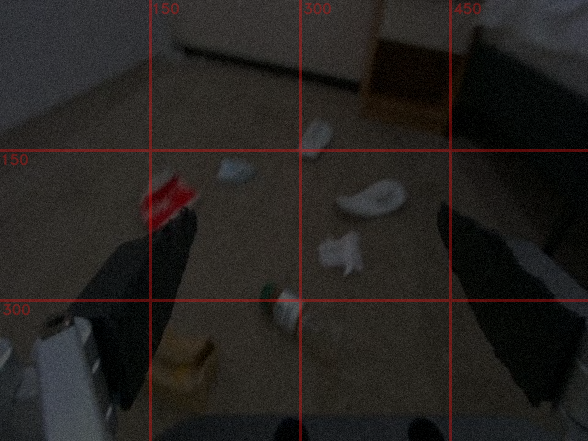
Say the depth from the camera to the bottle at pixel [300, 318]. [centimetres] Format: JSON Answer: {"answer_cm": 55}
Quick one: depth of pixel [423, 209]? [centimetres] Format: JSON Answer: {"answer_cm": 93}
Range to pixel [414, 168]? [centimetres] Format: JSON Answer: {"answer_cm": 111}
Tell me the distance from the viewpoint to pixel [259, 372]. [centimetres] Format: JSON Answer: {"answer_cm": 52}
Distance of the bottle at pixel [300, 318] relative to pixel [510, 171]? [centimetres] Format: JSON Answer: {"answer_cm": 113}
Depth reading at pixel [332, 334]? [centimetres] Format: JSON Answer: {"answer_cm": 52}
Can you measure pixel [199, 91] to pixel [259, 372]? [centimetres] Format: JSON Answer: {"answer_cm": 112}
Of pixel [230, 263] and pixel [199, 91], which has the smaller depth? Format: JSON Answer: {"answer": "pixel [230, 263]"}
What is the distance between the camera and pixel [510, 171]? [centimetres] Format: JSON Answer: {"answer_cm": 121}
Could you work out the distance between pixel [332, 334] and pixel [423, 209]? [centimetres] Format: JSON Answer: {"answer_cm": 56}
